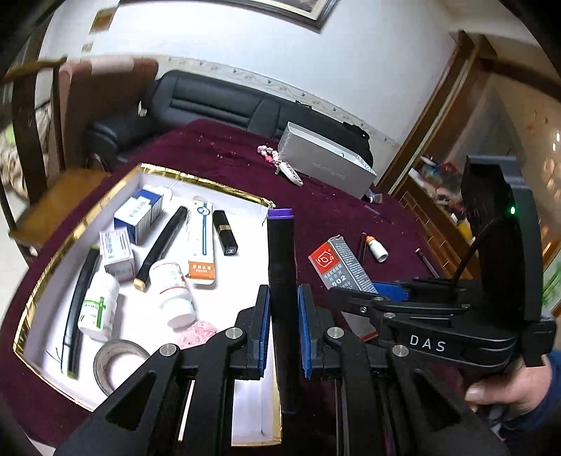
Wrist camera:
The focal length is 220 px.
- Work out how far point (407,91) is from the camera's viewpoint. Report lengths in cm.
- Point (407,91) sits about 137.6 centimetres away.
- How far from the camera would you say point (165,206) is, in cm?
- I'd say 28.2 centimetres.
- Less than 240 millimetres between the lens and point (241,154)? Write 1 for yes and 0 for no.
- 0
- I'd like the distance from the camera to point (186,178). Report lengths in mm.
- About 297 millimetres from the camera.
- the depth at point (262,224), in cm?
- Its depth is about 34.7 centimetres.
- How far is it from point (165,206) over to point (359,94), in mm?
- Estimated: 1853 millimetres.
